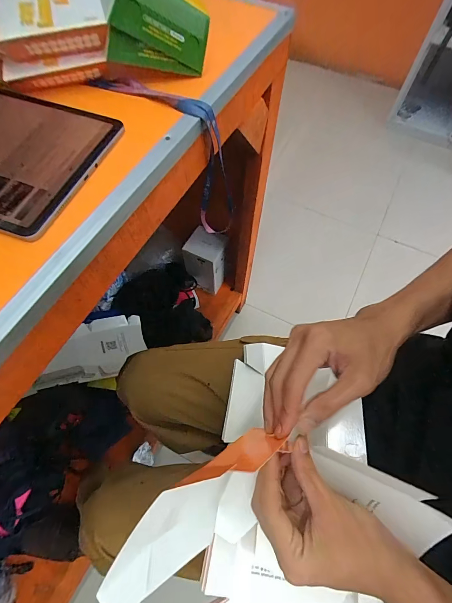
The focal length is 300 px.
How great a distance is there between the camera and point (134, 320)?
93.3 cm

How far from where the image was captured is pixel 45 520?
69.4 cm

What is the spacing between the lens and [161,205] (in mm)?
346

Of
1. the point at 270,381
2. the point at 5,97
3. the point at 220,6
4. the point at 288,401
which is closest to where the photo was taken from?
the point at 288,401

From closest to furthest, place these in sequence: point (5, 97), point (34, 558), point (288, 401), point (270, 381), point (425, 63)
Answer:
point (288, 401), point (270, 381), point (5, 97), point (34, 558), point (425, 63)

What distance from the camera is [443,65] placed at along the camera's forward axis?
54.68 inches

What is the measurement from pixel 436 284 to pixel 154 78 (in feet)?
1.29

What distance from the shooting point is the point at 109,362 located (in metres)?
0.83

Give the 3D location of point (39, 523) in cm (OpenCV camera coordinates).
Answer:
(-44.9, 53.6, 68.6)

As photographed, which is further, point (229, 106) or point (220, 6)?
point (220, 6)

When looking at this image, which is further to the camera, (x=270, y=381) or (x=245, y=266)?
(x=245, y=266)

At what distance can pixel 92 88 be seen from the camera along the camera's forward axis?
370mm

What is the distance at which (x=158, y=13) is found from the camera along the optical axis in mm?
333

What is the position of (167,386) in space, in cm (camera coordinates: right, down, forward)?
(-8.2, 12.2, 41.9)

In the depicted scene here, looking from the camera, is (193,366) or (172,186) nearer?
(172,186)

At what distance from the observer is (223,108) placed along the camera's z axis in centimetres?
37.9

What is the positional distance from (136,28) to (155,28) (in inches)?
0.79

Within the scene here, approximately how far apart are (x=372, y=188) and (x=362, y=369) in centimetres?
169.4

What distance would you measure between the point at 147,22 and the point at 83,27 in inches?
2.55

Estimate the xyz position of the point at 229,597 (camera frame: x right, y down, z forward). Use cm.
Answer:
(0.4, 30.5, 28.9)

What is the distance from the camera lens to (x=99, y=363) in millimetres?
819

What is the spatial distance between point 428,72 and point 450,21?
179mm

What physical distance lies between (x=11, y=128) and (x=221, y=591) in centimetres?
51.6
